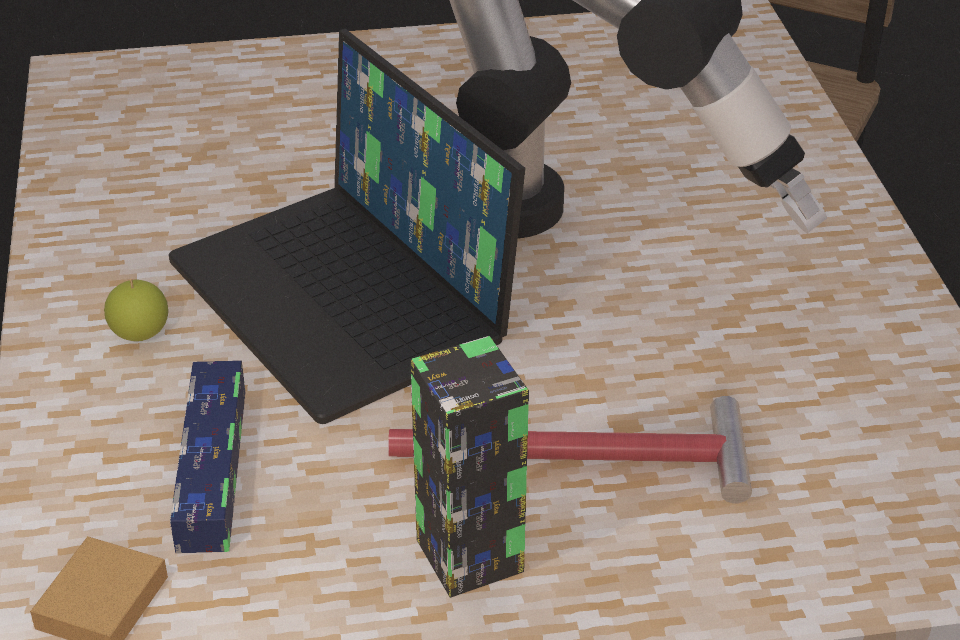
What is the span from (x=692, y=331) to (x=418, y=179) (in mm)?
310

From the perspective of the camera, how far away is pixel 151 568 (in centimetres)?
131.5

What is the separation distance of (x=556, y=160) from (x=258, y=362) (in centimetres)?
45.9

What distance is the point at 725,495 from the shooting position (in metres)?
1.399

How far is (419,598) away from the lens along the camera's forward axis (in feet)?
4.335

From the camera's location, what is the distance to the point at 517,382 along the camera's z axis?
121.9 cm

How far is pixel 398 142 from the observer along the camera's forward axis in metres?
1.612

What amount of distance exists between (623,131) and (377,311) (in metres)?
0.437

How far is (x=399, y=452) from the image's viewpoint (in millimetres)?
1434

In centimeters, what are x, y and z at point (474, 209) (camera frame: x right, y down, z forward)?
(-0.5, -10.5, 153.1)

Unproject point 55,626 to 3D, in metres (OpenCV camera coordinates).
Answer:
(-0.338, 0.244, 1.281)

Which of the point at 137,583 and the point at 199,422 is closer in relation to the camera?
the point at 137,583

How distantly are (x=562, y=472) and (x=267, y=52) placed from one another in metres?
0.810

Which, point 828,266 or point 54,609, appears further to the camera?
point 828,266

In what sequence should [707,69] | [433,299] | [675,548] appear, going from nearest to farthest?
1. [675,548]
2. [707,69]
3. [433,299]

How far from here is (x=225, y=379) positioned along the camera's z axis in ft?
4.821

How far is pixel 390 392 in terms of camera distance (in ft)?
4.952
